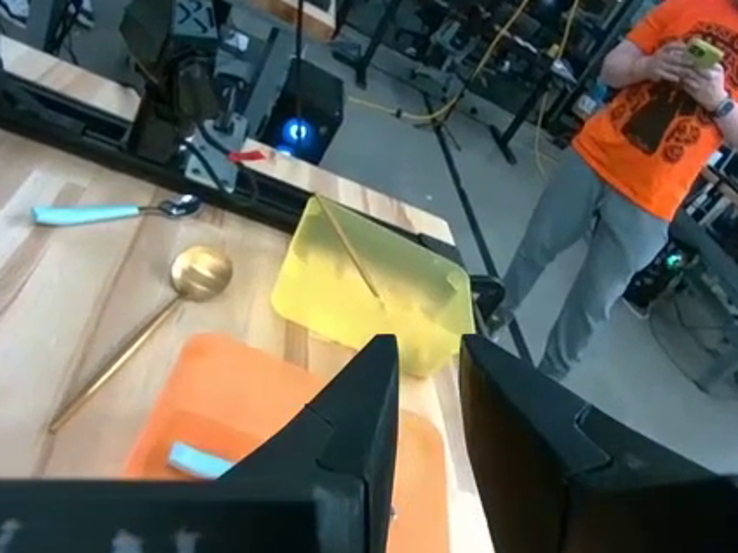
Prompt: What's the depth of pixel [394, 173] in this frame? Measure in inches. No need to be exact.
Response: 126 inches

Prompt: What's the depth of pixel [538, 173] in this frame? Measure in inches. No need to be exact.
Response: 186 inches

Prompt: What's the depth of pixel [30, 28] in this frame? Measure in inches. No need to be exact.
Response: 58 inches

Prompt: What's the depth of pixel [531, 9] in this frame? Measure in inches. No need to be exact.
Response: 163 inches

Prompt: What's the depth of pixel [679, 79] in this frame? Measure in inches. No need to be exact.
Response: 57 inches

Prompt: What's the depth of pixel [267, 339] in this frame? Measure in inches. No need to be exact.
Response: 19 inches

